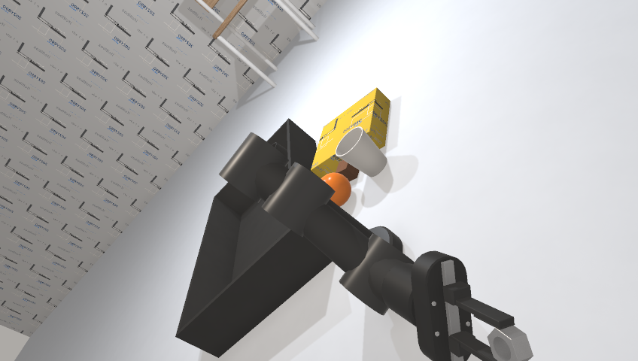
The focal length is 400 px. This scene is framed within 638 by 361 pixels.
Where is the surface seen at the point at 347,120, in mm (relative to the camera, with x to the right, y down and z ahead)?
(76, -162, 1083)

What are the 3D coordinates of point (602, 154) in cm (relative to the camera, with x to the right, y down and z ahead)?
(36.4, -3.3, 51.4)

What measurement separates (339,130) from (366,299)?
605 mm

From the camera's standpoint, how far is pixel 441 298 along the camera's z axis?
435 mm

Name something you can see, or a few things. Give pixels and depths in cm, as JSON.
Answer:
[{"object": "nut", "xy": [514, 342], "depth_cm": 34.7}, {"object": "cup", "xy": [361, 152], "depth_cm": 86.5}, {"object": "cube", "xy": [347, 170], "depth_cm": 95.9}, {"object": "box", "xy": [356, 115], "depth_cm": 105.3}]

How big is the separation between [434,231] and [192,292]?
66.0cm

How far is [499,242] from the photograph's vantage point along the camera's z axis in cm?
55.1

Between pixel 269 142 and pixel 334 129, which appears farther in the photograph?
pixel 269 142

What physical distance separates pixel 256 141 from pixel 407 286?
1.073 feet

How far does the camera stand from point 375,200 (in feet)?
2.786

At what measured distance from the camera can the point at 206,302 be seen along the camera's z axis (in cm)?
103.2

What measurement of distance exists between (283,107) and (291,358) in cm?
142.3

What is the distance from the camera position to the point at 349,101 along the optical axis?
1332mm

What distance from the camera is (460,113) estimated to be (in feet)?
2.640

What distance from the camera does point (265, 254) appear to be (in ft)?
2.660

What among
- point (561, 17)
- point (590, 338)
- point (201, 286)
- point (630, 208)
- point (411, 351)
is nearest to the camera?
point (590, 338)

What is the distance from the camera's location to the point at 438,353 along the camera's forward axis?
436 mm

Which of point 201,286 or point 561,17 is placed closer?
point 561,17
